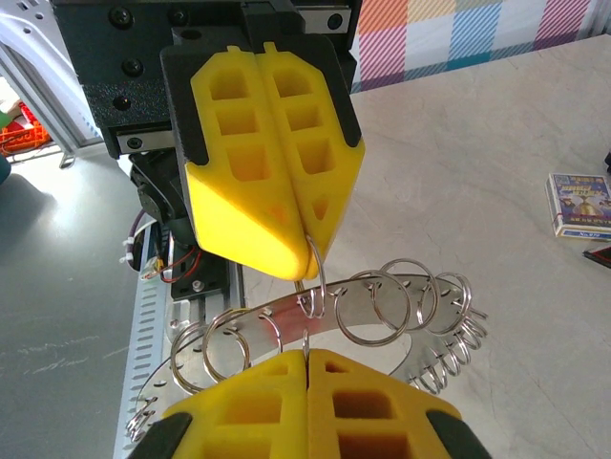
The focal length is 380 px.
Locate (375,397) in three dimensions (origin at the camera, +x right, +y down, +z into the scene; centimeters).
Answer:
(1.4, 3.2, 7.1)

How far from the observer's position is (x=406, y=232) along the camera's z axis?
460 millimetres

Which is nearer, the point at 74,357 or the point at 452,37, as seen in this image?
the point at 74,357

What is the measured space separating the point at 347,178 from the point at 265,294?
34.8cm

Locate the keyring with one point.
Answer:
(382, 306)

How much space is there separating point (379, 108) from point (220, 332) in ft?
1.960

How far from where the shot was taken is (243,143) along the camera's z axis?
0.096 meters

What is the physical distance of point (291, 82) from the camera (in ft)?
0.363

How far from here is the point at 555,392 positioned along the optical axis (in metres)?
0.324

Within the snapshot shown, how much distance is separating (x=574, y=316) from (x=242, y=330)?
385mm

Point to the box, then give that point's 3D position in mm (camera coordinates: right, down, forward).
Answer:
[581,204], at (320, -30, 424)

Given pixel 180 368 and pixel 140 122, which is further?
pixel 140 122

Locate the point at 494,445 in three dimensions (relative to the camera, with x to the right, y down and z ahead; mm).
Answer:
(159, 177, 307)

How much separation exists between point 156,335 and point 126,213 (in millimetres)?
223

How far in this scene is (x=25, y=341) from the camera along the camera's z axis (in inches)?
17.33

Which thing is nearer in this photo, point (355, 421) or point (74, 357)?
point (355, 421)

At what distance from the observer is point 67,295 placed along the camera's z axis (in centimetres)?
47.7

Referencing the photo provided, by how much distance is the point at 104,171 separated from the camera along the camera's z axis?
0.640 metres

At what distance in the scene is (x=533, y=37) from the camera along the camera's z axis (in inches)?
28.40
